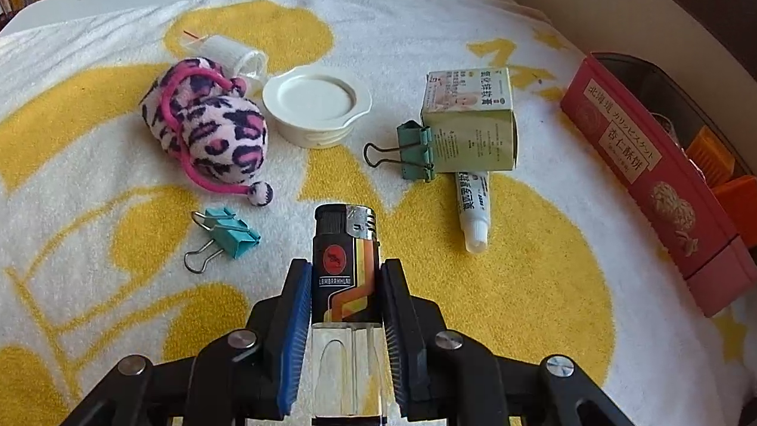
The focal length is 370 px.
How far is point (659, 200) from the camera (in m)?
0.199
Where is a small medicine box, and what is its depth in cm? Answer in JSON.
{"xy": [472, 122], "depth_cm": 18.0}
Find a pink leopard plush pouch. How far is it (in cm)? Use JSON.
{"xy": [210, 131], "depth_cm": 16.6}
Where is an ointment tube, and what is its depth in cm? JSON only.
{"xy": [475, 215], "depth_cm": 17.8}
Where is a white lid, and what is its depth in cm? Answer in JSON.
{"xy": [316, 102], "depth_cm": 21.5}
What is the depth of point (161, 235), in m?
0.161
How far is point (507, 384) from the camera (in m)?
0.063
